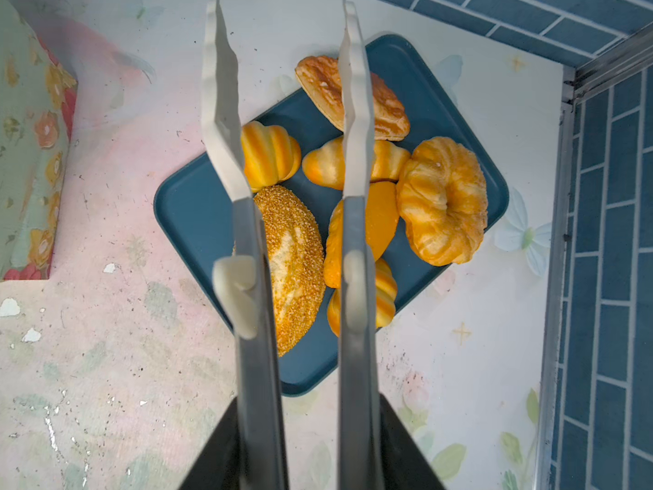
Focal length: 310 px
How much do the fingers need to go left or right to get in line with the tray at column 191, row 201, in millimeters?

125 mm to the left

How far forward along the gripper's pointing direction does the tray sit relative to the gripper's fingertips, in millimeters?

271 mm

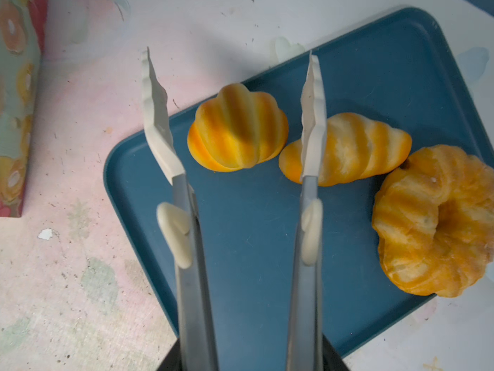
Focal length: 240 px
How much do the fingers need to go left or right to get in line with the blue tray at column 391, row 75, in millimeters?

161 mm to the right

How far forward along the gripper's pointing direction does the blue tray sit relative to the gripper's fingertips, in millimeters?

232 mm

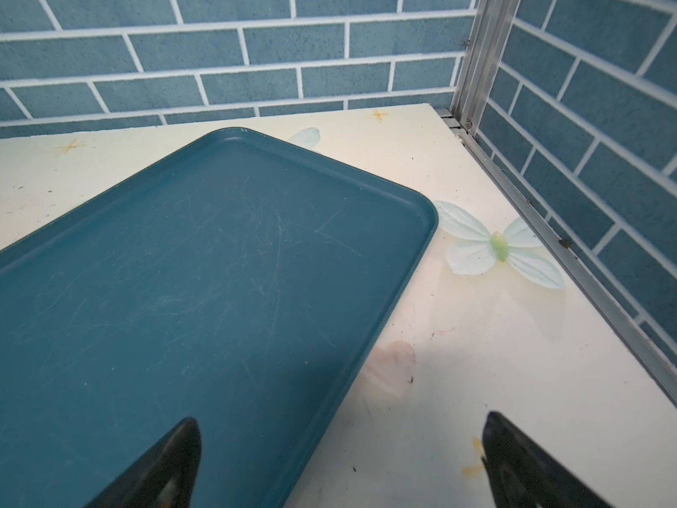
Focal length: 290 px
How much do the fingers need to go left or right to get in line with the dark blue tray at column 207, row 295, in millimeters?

88 mm to the left

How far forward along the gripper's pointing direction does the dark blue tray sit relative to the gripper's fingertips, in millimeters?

108 mm

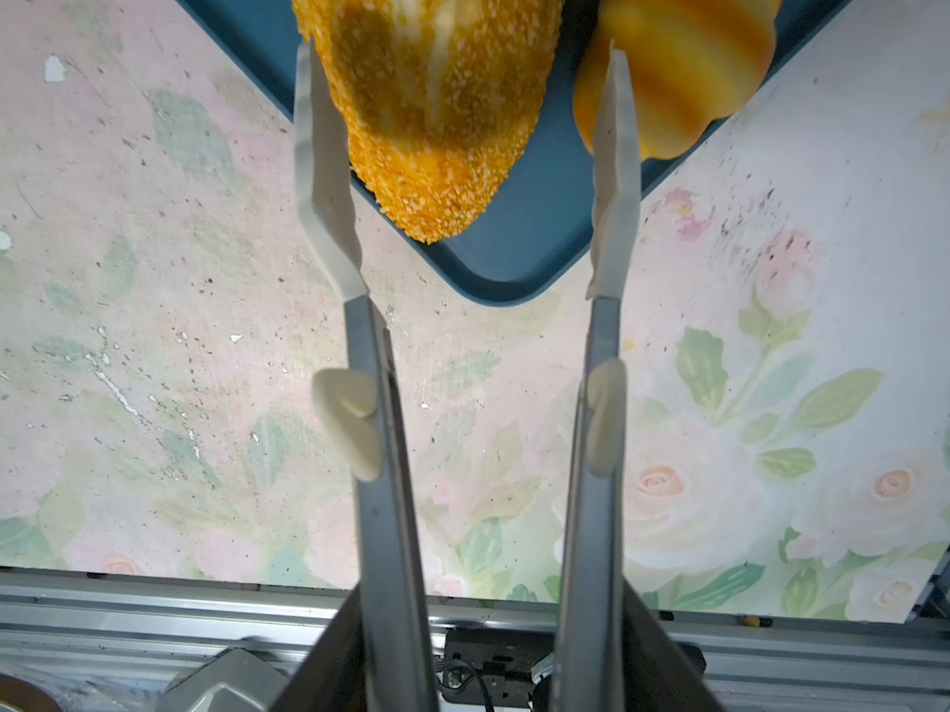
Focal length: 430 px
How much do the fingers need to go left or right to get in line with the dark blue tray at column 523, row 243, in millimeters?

23 mm to the right

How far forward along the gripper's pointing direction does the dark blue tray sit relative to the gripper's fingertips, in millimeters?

160 mm

